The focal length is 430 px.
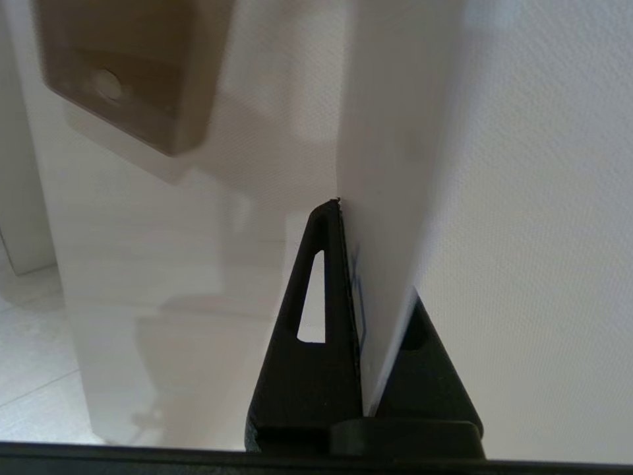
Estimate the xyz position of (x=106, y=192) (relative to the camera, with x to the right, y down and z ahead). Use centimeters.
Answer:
(-12.2, -2.6, 24.2)

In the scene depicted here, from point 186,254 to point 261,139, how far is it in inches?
3.72

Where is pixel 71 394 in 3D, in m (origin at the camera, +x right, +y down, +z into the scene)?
(-0.509, 0.324, 0.865)

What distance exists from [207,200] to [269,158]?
49mm

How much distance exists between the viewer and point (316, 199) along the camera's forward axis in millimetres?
204

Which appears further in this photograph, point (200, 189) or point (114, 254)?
point (114, 254)

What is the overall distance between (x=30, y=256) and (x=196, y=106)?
3.229 ft

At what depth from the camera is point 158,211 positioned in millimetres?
242

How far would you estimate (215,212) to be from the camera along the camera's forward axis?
0.230 m

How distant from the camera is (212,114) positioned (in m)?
0.193

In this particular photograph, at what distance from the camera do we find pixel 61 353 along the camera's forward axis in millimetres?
905

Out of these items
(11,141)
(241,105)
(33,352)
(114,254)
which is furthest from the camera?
(33,352)

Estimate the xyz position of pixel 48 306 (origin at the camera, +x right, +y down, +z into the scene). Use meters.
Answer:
(-0.615, 0.157, 0.953)

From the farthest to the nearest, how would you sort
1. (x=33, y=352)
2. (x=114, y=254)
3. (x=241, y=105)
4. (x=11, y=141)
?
1. (x=33, y=352)
2. (x=11, y=141)
3. (x=114, y=254)
4. (x=241, y=105)

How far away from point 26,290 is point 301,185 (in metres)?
1.011

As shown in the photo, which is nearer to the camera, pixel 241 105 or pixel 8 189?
pixel 241 105

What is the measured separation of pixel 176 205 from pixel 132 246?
0.167 ft

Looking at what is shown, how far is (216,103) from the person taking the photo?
0.619 ft

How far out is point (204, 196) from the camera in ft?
0.743

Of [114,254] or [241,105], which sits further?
[114,254]

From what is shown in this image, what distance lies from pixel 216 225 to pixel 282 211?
0.143 feet

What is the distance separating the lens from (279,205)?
21.4 centimetres

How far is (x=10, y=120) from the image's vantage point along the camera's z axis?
0.690 m
